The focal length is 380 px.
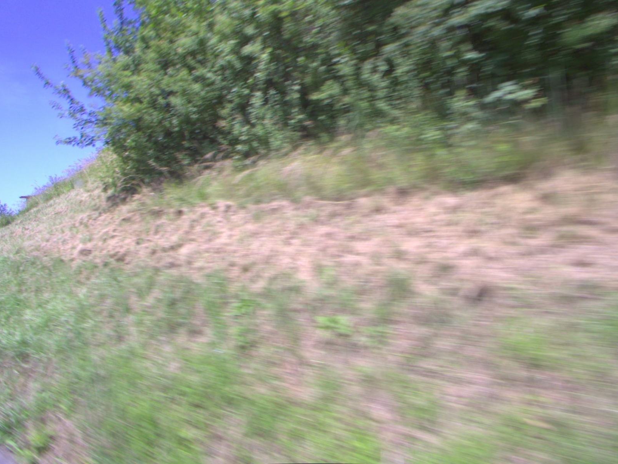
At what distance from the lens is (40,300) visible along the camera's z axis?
186 inches

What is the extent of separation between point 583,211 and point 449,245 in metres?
0.95

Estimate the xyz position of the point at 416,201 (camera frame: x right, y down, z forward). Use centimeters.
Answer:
(102, -28, 360)

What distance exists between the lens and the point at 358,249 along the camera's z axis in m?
3.30

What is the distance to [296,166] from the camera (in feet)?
14.7

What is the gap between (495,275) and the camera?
252 cm

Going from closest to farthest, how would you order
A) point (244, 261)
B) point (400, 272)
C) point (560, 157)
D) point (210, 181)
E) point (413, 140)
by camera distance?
1. point (400, 272)
2. point (560, 157)
3. point (244, 261)
4. point (413, 140)
5. point (210, 181)

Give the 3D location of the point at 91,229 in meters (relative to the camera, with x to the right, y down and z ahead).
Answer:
(-3.86, -0.03, 6.78)

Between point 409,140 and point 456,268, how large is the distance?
218 cm

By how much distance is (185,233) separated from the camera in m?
4.99

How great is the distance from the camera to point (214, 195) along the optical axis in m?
5.32

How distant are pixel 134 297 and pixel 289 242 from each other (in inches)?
68.0

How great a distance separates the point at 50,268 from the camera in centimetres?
551

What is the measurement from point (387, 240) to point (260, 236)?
1564 millimetres

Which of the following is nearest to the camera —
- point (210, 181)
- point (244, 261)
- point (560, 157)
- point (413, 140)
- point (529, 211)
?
point (529, 211)

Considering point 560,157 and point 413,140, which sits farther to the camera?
point 413,140

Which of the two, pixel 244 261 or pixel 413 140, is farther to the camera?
pixel 413 140

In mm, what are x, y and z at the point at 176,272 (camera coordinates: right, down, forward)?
(-1491, 434, 4277)

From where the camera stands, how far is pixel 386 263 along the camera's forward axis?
3031 millimetres

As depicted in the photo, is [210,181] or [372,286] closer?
[372,286]

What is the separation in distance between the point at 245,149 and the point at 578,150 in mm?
4359

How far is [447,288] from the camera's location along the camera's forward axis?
2.55 meters

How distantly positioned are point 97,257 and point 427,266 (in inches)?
188
